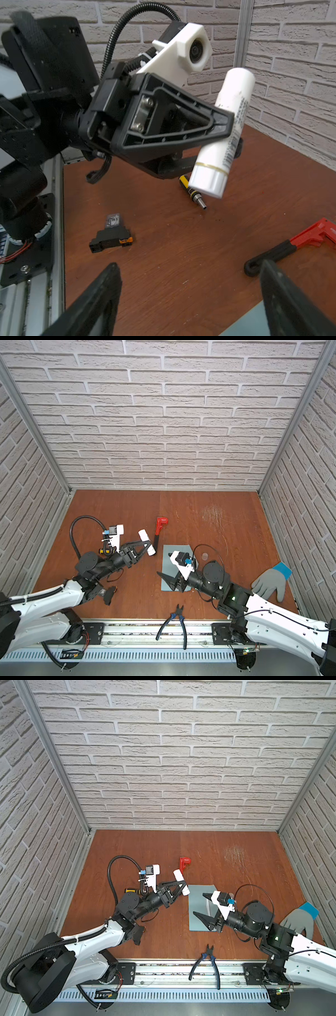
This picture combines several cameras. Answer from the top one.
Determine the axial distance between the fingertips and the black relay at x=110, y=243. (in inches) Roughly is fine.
8 in
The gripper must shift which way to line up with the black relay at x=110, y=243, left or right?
left
